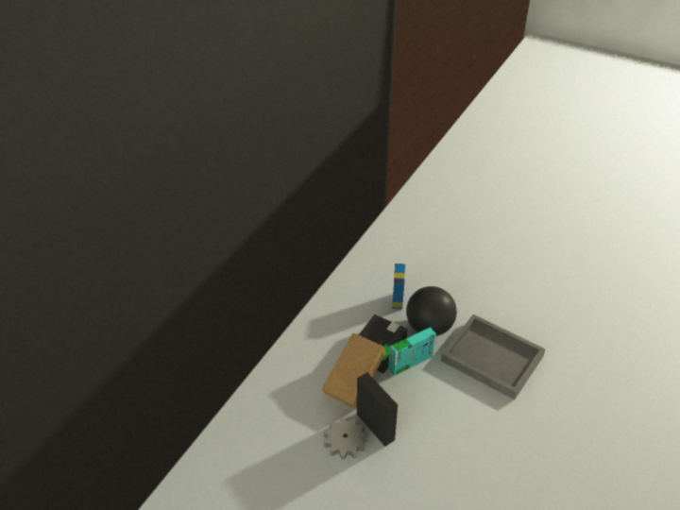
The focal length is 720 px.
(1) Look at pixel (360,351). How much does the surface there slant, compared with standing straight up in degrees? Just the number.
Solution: 68
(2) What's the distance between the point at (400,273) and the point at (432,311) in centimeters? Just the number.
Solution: 7.6
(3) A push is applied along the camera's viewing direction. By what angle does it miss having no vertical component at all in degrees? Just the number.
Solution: 43
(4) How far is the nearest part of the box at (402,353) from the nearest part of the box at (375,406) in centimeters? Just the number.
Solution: 6.1
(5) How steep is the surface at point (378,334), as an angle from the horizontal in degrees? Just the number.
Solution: 0
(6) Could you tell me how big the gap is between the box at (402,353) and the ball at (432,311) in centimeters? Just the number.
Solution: 0.6
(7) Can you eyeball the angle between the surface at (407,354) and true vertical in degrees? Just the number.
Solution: 0
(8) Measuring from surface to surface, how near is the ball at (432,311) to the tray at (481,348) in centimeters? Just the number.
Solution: 1.1
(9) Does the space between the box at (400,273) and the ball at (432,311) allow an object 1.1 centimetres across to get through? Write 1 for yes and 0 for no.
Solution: 1
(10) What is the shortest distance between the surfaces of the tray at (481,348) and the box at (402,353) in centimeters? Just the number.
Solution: 1.1
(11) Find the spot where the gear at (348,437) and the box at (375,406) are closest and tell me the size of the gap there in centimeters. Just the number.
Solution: 0.6
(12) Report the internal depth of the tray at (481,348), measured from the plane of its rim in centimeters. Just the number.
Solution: 0.9
